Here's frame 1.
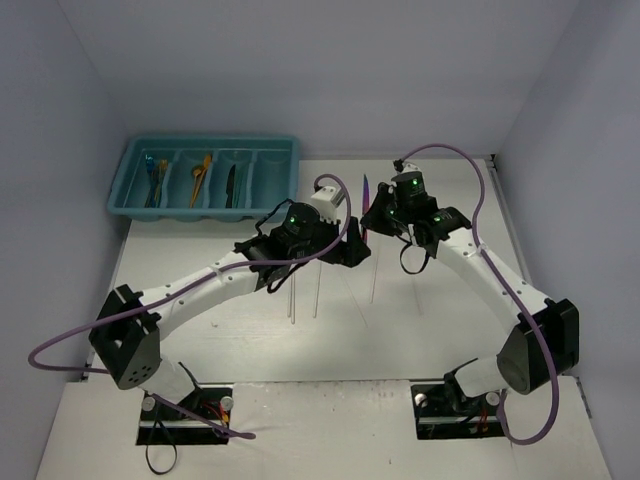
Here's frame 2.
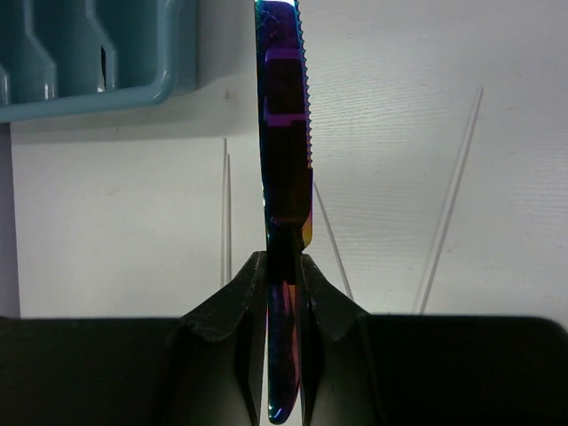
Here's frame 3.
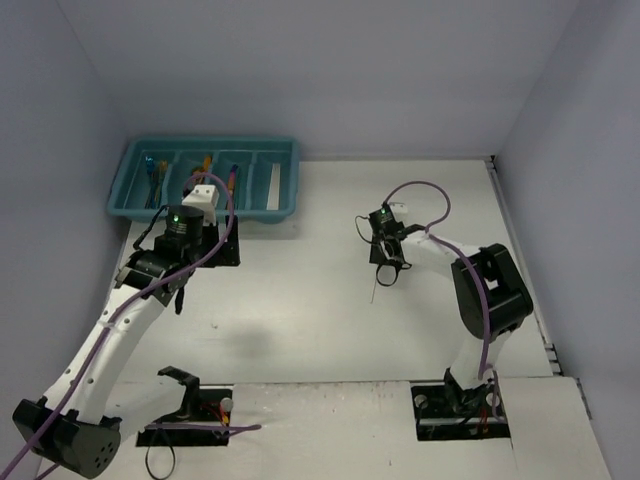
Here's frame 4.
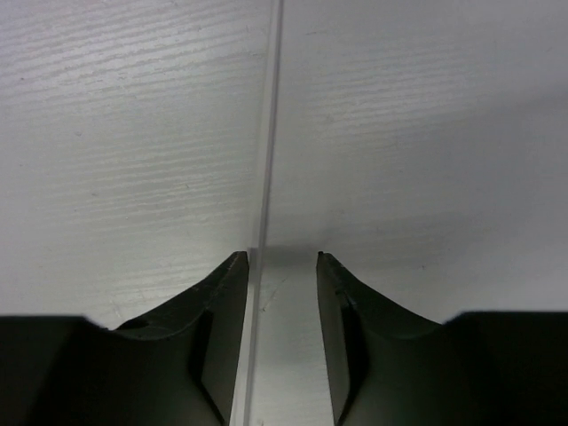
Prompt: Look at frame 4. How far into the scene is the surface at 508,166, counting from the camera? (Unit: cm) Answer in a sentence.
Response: The distance from the camera to the surface at 508,166 comes out to 14.4 cm.

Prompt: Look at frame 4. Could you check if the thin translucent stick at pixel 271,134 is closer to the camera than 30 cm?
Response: yes

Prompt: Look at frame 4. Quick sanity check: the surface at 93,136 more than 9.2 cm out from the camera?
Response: yes

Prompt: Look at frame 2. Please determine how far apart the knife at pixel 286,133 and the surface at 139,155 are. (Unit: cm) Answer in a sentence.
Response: The estimated distance from the surface at 139,155 to the knife at pixel 286,133 is 38.3 cm.

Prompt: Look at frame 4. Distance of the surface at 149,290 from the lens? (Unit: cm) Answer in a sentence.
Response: The camera is separated from the surface at 149,290 by 16.2 cm.

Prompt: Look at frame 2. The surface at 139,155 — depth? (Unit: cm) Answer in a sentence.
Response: From the lens, the surface at 139,155 is about 45.9 cm away.

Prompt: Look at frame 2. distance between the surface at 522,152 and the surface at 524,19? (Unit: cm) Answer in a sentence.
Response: The direct distance between the surface at 522,152 and the surface at 524,19 works out to 9.8 cm.

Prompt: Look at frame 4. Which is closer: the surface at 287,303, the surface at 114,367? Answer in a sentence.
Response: Weighing the surface at 287,303 against the surface at 114,367 for camera distance, the nearer is the surface at 114,367.

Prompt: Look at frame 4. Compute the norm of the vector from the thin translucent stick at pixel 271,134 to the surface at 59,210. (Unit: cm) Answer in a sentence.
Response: The vector from the thin translucent stick at pixel 271,134 to the surface at 59,210 has a length of 9.9 cm.

